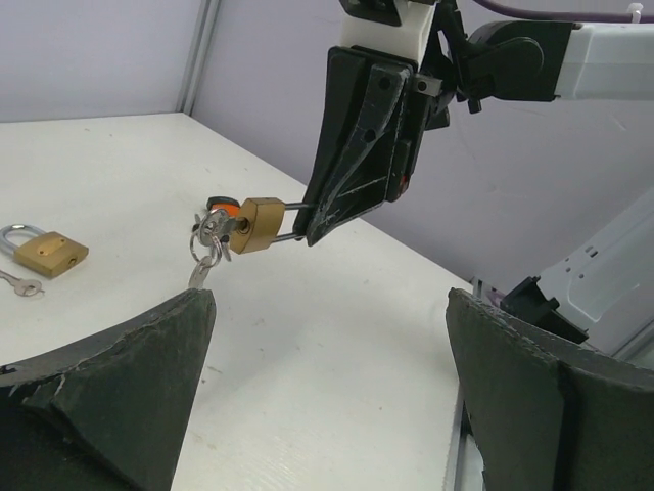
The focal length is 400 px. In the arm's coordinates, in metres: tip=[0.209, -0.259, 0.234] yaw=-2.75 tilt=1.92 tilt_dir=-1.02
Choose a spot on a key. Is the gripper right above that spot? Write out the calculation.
Key: at (24, 286)
Where the gripper would land: below the image
Offset right in the image: about -0.209 m
Offset up in the image: about 0.166 m
Image right, in the arm's axes = (cos(yaw), sin(yaw)) = (cos(-2.75), sin(-2.75)) = (-0.924, -0.382)
Image up, in the arm's axes = (-sin(yaw), cos(yaw)) = (0.382, -0.924)
Move = offset right * image right + offset up * image up = -0.209 * (-0.924, -0.382) + 0.166 * (0.382, -0.924) = (0.257, -0.074) m
Goal = tip + move = (0.209, -0.259) + (0.257, -0.074) = (0.466, -0.333) m
Distance to move = sqrt(0.257^2 + (-0.074)^2) = 0.267 m
Lined up (within 0.02 m)? 0.267 >= 0.02, so no
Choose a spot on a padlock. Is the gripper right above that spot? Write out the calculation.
Padlock: at (51, 253)
Where the gripper would land: below the image
Offset right in the image: about -0.209 m
Offset up in the image: about 0.202 m
Image right, in the arm's axes = (cos(yaw), sin(yaw)) = (cos(-2.75), sin(-2.75)) = (-0.924, -0.382)
Image up, in the arm's axes = (-sin(yaw), cos(yaw)) = (0.382, -0.924)
Move = offset right * image right + offset up * image up = -0.209 * (-0.924, -0.382) + 0.202 * (0.382, -0.924) = (0.270, -0.107) m
Goal = tip + move = (0.209, -0.259) + (0.270, -0.107) = (0.479, -0.366) m
Distance to move = sqrt(0.270^2 + (-0.107)^2) = 0.290 m
Lined up (within 0.02 m)? 0.290 >= 0.02, so no
